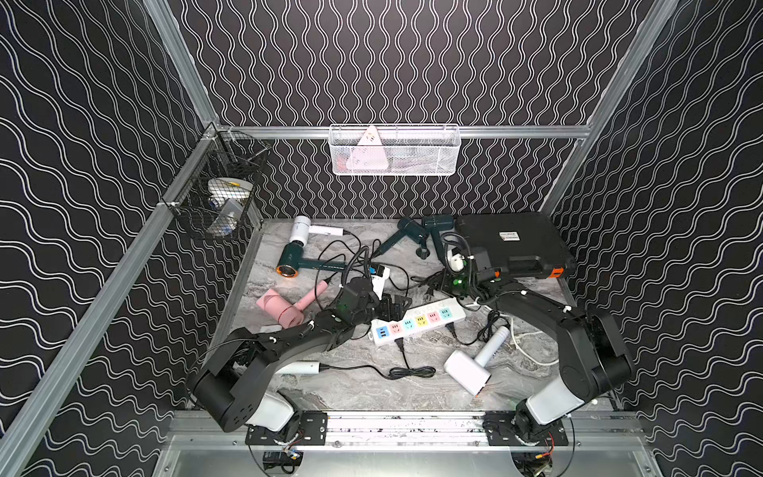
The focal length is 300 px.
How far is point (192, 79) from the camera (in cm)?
81.5
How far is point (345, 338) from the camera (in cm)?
67.2
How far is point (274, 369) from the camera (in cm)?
45.8
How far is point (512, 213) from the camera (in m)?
1.234
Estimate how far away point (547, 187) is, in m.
1.135
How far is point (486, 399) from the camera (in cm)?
81.1
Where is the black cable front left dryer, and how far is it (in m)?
(410, 371), 0.836 m
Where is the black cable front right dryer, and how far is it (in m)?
(486, 331), 0.923 m
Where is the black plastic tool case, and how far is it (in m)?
(529, 240), 1.075 m
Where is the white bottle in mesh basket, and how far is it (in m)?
(231, 213), 0.810 m
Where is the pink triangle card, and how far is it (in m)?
(369, 152), 0.933 m
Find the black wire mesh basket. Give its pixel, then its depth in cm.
(216, 196), 83.3 cm
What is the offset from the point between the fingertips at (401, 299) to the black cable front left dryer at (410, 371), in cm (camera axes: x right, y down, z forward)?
2.3, 19.8, -2.3
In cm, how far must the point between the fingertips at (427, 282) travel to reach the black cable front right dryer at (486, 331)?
24.0
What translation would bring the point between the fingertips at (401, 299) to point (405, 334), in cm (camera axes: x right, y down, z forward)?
1.4, 11.5, 4.5
